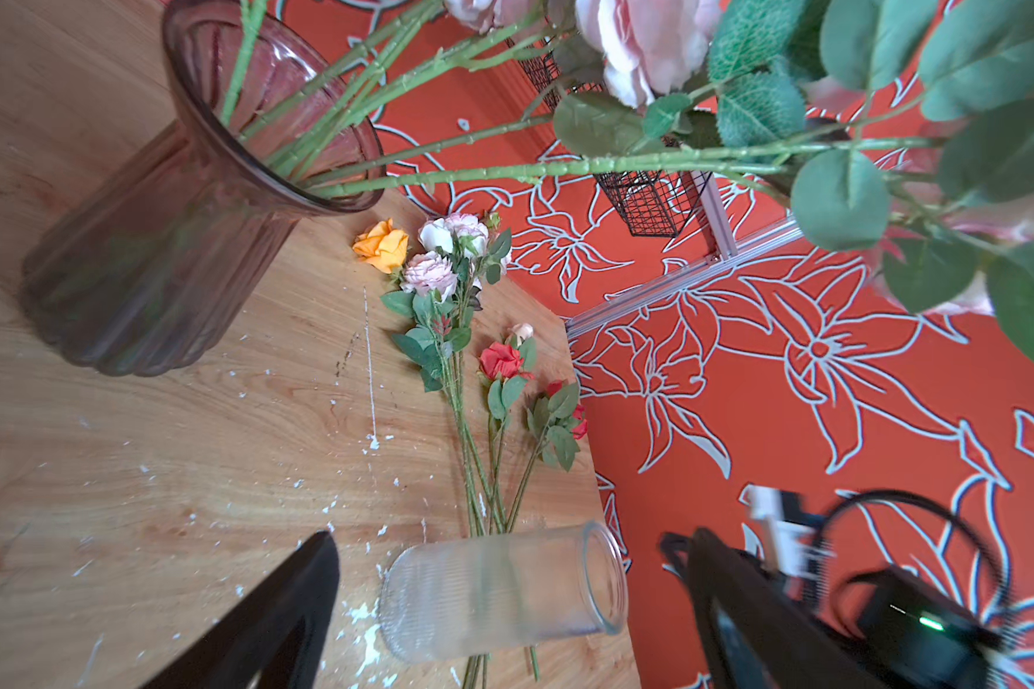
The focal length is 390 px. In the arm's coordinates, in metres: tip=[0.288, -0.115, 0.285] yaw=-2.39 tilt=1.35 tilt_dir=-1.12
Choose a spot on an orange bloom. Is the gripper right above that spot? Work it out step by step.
Orange bloom: at (381, 246)
Going straight down, the gripper lands at: (104, 643)
Error right in the picture ≈ 0.058 m
Error up in the picture ≈ 0.351 m
Picture right, in the arm's axes = (cos(yaw), sin(yaw)) = (cos(-2.39), sin(-2.39)) = (-0.731, -0.683)
Picture up, in the arm's axes = (-sin(yaw), cos(yaw)) = (0.683, -0.731)
Move = error right × picture right + error up × picture up = 0.058 × (-0.731, -0.683) + 0.351 × (0.683, -0.731) = (0.197, -0.296) m
Target = tip + move = (0.288, -0.115) + (0.197, -0.296) = (0.485, -0.411) m
Distance to move = √(0.197² + (-0.296)²) = 0.356 m
Lined up (within 0.02 m)? 0.356 ≥ 0.02, so no
